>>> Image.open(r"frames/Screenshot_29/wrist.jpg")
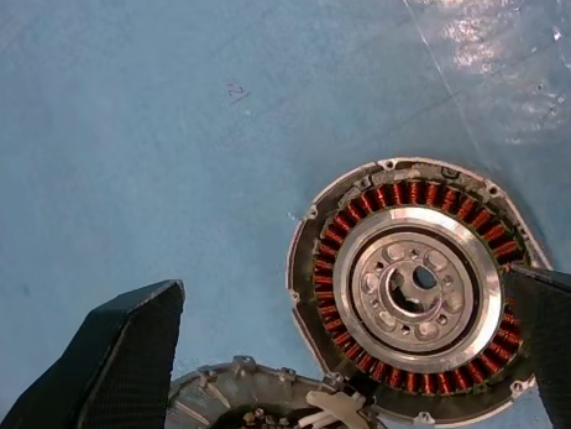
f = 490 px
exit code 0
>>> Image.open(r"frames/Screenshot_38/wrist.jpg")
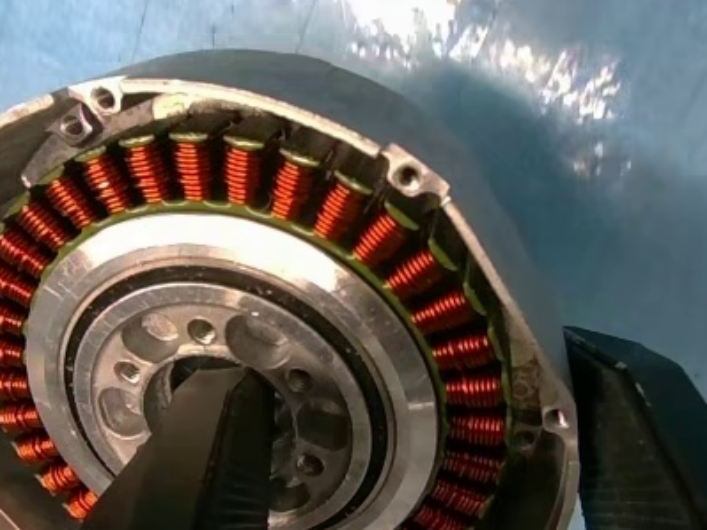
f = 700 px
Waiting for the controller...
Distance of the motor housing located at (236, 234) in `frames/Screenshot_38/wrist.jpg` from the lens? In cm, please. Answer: It's roughly 8.7 cm from the lens.
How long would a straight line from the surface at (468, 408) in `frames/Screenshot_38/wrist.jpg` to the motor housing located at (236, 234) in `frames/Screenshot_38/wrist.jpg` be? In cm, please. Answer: It's about 3.9 cm.
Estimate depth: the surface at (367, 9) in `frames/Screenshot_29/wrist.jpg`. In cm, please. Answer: 19.8 cm, roughly.
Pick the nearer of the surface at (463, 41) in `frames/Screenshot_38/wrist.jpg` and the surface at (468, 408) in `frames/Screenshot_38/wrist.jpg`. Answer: The surface at (468, 408) in `frames/Screenshot_38/wrist.jpg` sits closer.
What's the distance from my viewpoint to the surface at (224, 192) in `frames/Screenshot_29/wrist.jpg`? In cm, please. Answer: 24.8 cm from the camera.
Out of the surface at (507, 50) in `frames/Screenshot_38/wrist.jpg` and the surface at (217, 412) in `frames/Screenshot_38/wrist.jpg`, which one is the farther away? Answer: That's the surface at (507, 50) in `frames/Screenshot_38/wrist.jpg`.
